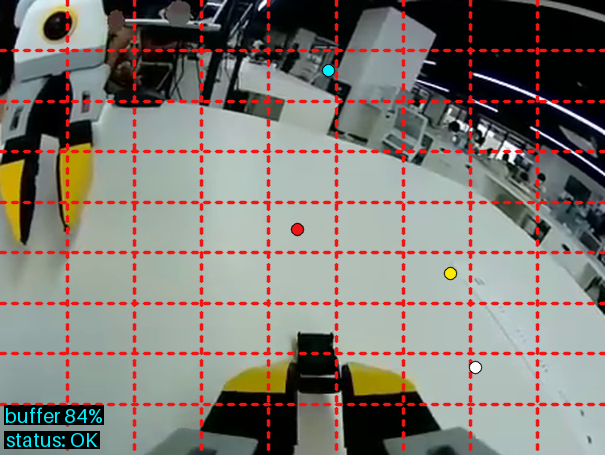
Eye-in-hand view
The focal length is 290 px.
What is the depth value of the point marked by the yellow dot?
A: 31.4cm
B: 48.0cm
A
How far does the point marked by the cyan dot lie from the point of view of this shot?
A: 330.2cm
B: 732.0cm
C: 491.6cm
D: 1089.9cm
C
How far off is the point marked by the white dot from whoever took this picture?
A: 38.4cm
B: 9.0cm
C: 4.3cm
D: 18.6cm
D
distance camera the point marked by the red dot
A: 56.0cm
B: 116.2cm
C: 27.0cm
C
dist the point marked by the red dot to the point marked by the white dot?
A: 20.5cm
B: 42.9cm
A
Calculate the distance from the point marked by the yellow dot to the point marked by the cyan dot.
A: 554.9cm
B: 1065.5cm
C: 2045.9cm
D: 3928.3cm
A
